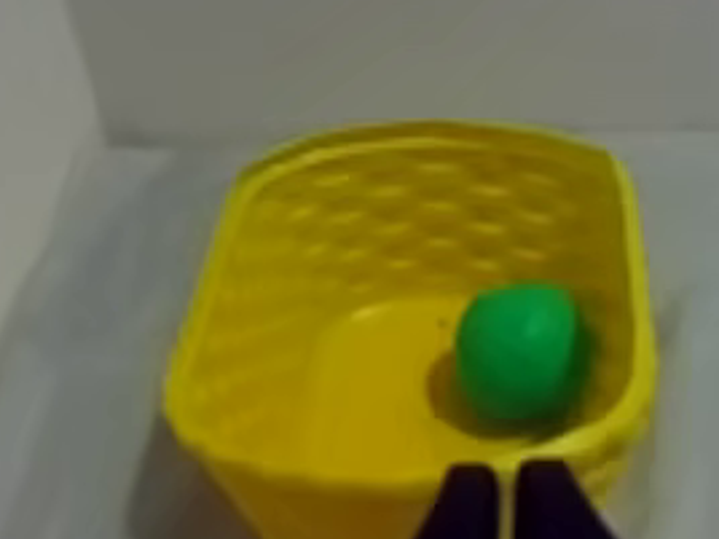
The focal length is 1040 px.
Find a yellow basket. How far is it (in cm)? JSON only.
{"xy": [288, 325], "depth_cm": 53.4}
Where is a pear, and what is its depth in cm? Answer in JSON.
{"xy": [521, 349], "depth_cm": 48.2}
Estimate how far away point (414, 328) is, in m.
0.574
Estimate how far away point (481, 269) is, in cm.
57.7
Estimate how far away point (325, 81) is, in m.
0.711
